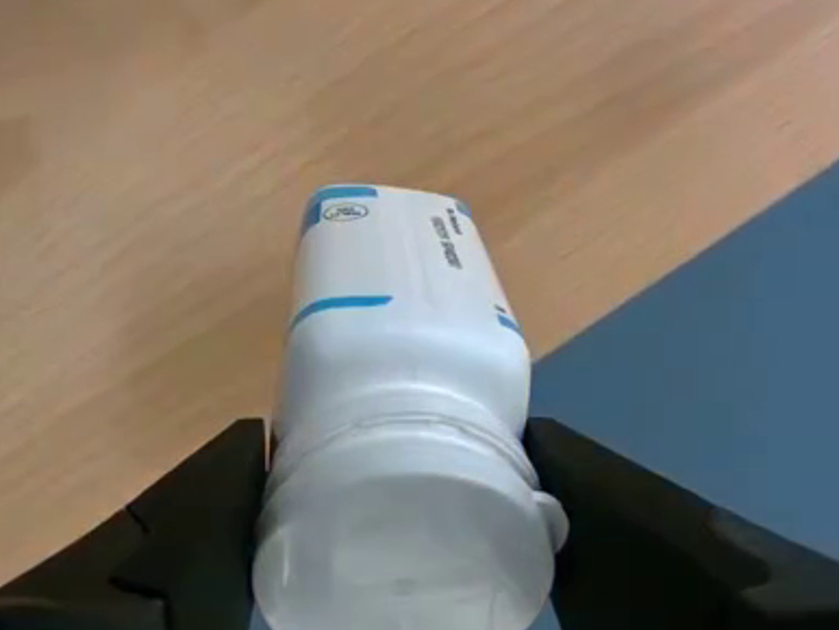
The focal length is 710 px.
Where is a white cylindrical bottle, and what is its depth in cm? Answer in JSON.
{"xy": [409, 524], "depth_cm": 8.7}
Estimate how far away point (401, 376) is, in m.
0.10
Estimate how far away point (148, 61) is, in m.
0.18
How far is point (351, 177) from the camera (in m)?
0.19
